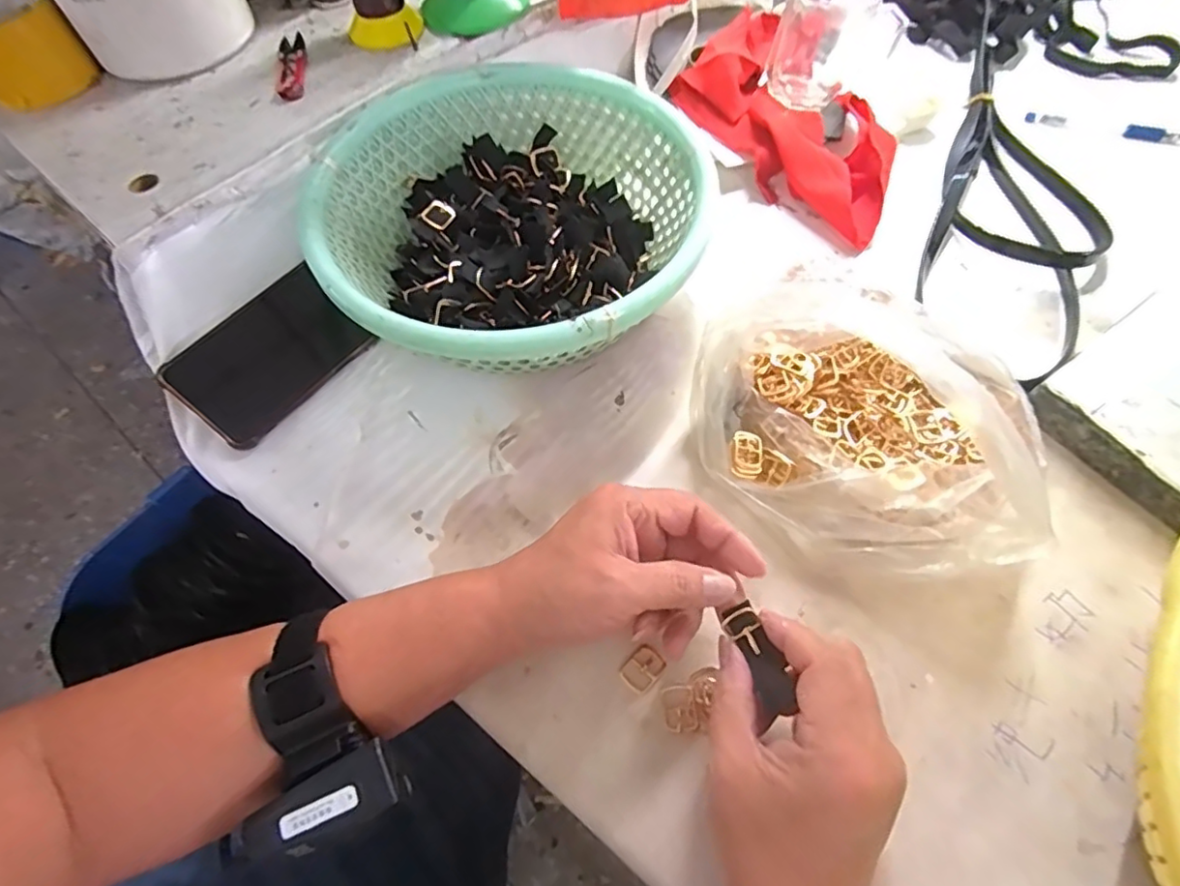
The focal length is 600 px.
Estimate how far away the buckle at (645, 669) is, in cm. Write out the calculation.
Opposite edges: (658, 652), (627, 685)
Physical span ≈ 2.4 cm
Apparent span = √((658 − 627)² + (685 − 652)²) = 45 px
Depth = focal length × physical span ÷ apparent span = 600 × 2.4 ÷ 45 = 32.0 cm
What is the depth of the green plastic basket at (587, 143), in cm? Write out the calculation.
Opposite edges: (297, 211), (714, 211)
Physical span ≈ 29.4 cm
Apparent span = 714 − 297 = 417 px
Depth = focal length × physical span ÷ apparent span = 600 × 29.4 ÷ 417 = 42.3 cm
